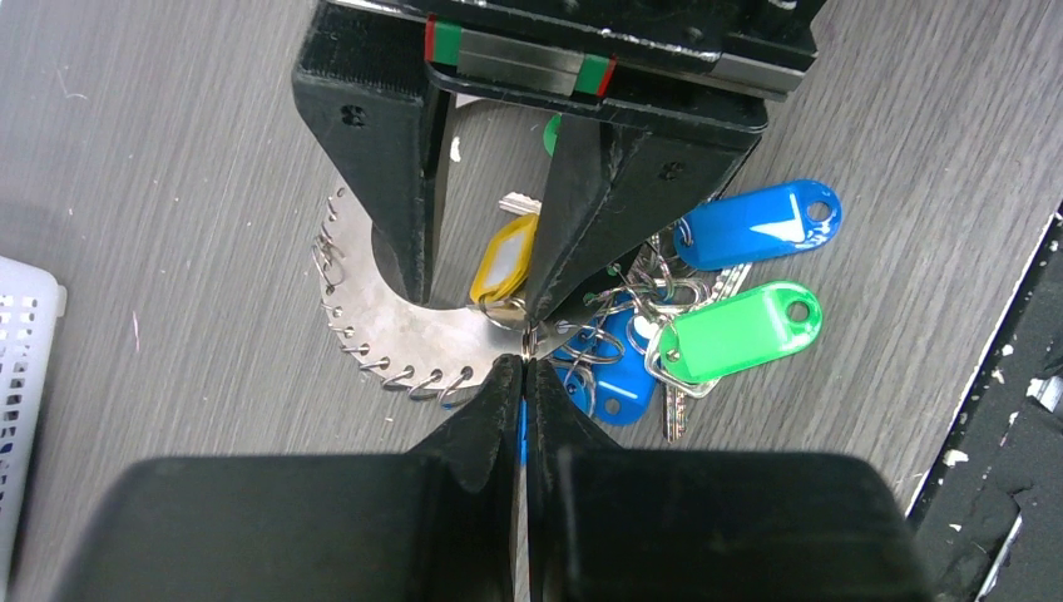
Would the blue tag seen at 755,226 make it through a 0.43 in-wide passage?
No
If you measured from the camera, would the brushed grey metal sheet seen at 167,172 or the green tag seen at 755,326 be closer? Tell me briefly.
the green tag
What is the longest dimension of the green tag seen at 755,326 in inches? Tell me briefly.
1.9 in end to end.
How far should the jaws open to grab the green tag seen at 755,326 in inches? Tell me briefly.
My estimate is 0.8 in.
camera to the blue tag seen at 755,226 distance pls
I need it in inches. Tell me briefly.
6.5 in from the camera.
